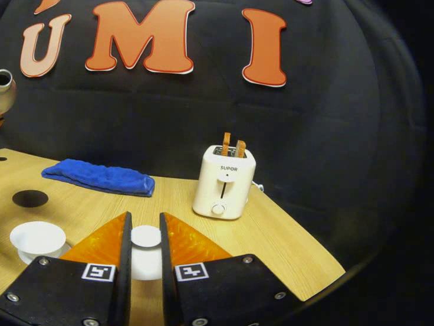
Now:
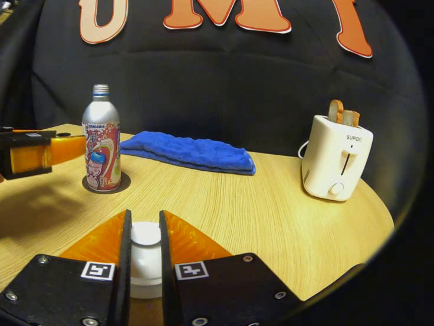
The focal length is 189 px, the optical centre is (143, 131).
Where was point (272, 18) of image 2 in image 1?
[176, 60]
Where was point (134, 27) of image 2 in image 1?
[63, 64]
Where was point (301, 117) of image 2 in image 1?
[201, 146]
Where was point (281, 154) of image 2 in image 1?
[186, 178]
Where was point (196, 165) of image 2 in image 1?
[102, 188]
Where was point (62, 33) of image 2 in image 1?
[5, 62]
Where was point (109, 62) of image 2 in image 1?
[40, 96]
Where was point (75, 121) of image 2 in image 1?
[11, 147]
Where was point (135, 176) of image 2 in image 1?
[52, 196]
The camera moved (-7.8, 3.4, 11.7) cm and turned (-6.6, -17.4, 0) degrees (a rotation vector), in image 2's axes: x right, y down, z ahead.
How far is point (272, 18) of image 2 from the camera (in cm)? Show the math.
Match in image 1: (176, 60)
Lens distortion: too large to triangulate
Depth: about 31.0 cm
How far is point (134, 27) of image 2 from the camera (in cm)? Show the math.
Match in image 1: (63, 64)
Lens distortion: too large to triangulate
Depth: about 52.6 cm
